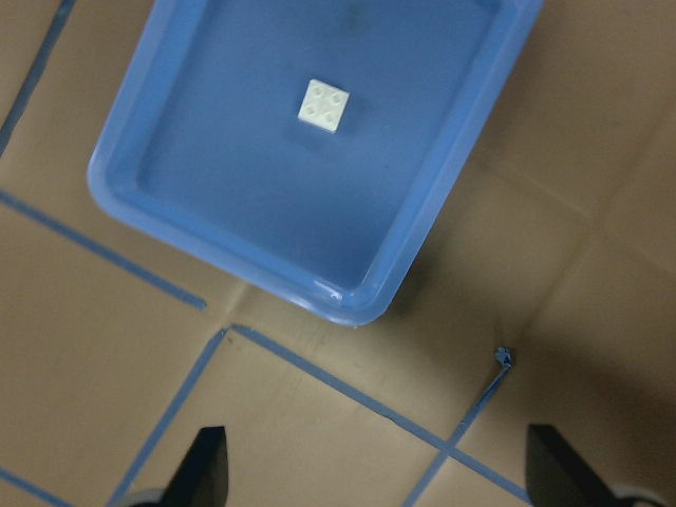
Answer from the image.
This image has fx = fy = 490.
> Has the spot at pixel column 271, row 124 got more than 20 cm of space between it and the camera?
yep
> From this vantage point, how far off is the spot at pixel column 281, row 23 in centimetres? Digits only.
40.1
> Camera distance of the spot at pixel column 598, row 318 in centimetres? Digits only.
44.6
